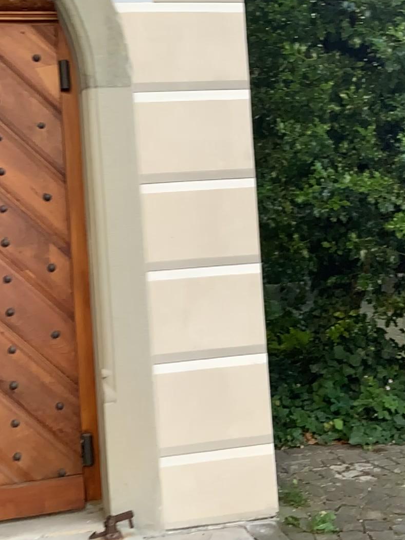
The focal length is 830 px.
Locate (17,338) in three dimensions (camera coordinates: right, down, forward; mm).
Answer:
(-759, 283, 3409)

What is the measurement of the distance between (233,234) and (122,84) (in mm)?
776

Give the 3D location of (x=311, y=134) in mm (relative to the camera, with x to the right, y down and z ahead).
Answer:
(563, -701, 4265)

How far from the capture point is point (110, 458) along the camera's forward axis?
3345 mm

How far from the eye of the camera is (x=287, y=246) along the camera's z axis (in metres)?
4.64

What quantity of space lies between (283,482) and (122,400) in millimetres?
1130

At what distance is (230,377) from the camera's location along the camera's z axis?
3487 millimetres

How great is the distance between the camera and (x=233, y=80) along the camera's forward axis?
3449mm

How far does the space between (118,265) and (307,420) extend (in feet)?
6.35

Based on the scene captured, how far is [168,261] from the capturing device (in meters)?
3.41

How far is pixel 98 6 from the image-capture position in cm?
326

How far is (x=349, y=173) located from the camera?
429cm

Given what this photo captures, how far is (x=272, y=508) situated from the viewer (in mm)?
3614

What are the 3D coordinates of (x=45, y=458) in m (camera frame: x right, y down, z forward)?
(-0.65, 0.77, 3.46)

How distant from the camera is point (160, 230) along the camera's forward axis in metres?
3.40
